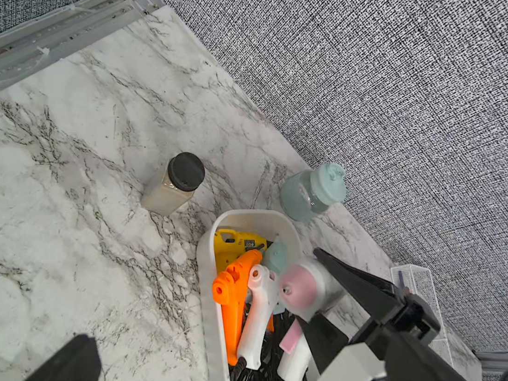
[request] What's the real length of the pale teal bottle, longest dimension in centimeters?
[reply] The estimate for the length of the pale teal bottle is 11.5cm.
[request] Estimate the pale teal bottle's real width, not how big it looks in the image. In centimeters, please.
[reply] To grasp the pale teal bottle, the gripper must open about 7.6cm.
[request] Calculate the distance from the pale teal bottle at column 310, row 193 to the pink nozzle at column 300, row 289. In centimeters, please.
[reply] The Euclidean distance from the pale teal bottle to the pink nozzle measures 28.7cm.
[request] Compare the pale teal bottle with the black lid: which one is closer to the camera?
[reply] From the camera's viewpoint, the closer of the pale teal bottle and the black lid is the black lid.
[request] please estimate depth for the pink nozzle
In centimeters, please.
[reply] The distance between the lens and the pink nozzle is 25.5cm.
